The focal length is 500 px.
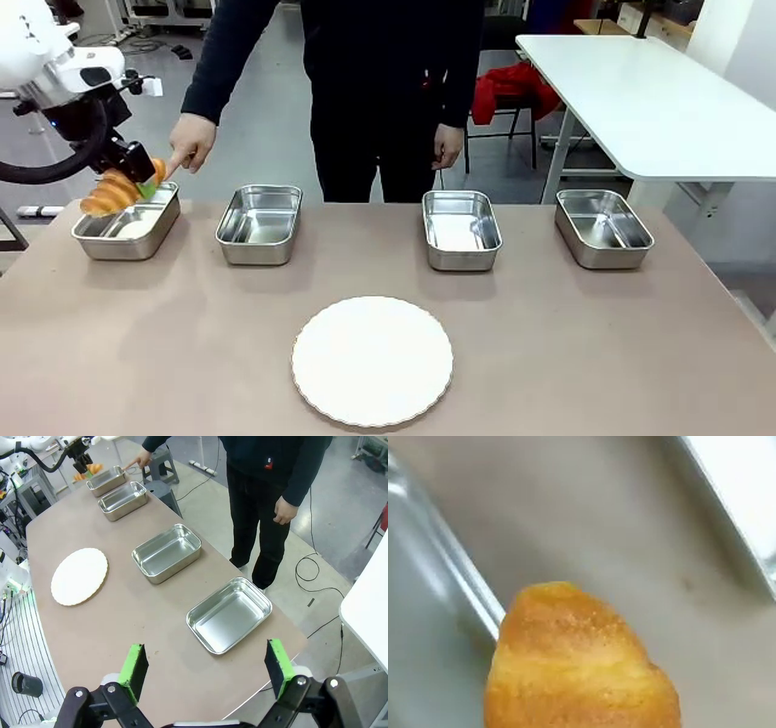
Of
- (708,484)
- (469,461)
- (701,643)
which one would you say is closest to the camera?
(708,484)

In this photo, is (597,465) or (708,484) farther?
(597,465)

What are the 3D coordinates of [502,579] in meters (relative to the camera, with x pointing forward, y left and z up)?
(0.258, 0.042, 0.002)

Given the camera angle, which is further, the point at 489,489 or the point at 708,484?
the point at 489,489

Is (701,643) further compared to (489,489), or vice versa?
(701,643)

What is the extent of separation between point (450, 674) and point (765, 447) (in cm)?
22.2

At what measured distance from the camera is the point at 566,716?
99mm

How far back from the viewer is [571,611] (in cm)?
11.0

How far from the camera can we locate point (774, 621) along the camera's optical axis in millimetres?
283

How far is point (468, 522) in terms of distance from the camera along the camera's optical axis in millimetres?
254

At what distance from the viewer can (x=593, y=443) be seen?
0.856ft

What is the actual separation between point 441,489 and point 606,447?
0.294 feet

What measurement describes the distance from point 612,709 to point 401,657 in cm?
18.3

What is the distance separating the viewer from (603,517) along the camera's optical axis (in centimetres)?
26.4

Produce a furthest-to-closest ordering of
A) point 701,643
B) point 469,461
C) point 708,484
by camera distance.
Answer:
point 701,643, point 469,461, point 708,484

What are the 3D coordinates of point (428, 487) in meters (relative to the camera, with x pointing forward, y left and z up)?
(0.250, 0.080, 0.051)

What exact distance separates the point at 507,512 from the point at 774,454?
159mm

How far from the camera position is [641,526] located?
0.267 meters

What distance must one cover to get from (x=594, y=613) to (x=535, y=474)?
162 mm

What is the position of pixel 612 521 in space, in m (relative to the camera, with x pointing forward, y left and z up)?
(0.265, -0.017, 0.032)

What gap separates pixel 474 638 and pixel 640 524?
107 millimetres

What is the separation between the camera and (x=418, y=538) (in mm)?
247

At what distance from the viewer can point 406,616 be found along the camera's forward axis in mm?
250
